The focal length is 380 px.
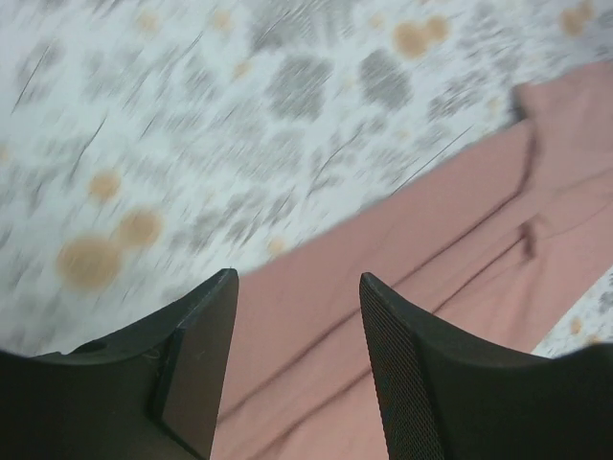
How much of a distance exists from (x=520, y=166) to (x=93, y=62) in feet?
1.403

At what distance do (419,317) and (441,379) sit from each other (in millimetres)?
33

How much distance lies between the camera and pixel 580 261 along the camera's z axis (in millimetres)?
443

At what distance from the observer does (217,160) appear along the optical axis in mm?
298

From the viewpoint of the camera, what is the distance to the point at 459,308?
0.370 metres

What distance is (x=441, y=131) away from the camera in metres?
0.382

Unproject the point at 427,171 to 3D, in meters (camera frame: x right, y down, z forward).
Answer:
(0.128, -0.062, 0.372)

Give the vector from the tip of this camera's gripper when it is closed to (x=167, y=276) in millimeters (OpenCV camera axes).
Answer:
(-96, 14, 128)

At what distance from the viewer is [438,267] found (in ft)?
1.202

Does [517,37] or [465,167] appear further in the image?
[517,37]

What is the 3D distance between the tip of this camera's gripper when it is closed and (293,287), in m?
0.164

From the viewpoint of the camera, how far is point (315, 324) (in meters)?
0.316

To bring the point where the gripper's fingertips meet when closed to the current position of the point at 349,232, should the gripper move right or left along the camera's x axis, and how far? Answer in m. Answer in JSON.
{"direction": "right", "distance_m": 0.046}

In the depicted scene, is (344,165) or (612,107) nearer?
(344,165)

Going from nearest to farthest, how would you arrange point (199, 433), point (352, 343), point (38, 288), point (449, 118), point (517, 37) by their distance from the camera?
point (199, 433) → point (38, 288) → point (352, 343) → point (449, 118) → point (517, 37)

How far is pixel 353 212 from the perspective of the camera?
338 millimetres

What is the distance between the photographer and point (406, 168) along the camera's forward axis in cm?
36.3

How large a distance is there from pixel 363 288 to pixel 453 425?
0.079 meters

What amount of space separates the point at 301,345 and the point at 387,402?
21.4cm

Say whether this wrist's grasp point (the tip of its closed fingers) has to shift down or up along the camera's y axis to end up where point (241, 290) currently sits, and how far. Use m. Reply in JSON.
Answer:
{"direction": "down", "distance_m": 0.027}

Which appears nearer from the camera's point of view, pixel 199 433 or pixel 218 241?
pixel 199 433

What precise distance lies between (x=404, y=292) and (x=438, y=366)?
29.6cm

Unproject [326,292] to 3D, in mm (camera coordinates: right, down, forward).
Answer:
(23, 51, 321)

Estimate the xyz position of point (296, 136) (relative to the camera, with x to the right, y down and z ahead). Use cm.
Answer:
(-0.2, -8.3, 32.3)

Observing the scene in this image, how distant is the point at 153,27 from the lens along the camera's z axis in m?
0.288

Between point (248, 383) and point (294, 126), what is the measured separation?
0.705ft

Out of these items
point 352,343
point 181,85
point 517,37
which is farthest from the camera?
point 517,37
